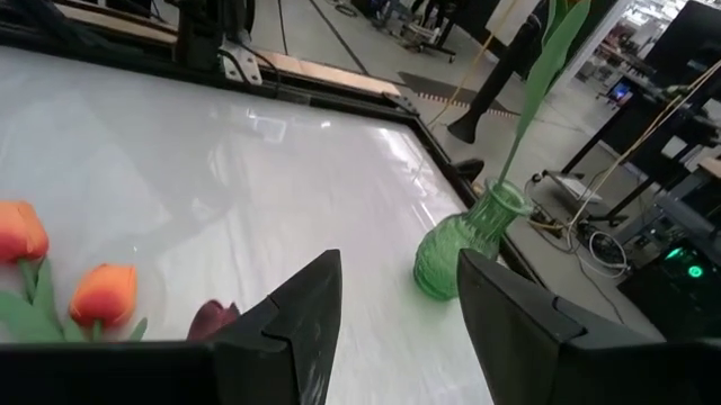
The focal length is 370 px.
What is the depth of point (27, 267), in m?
0.239
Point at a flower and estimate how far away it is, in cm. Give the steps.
Position in the image: (104, 298)
Opposite edges: (101, 324), (105, 263)
Size in pixels = sqrt((105 - 101)^2 + (324 - 263)^2) = 61 px
Actual size ≈ 4.0 cm
Depth = focal length * actual size / size in pixels = 370 * 4.0 / 61 = 24.3 cm
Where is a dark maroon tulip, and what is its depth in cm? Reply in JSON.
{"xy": [214, 316], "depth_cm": 24.0}
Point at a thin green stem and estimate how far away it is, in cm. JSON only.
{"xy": [24, 263], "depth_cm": 23.9}
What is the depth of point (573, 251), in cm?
252.0
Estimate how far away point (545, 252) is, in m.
2.350
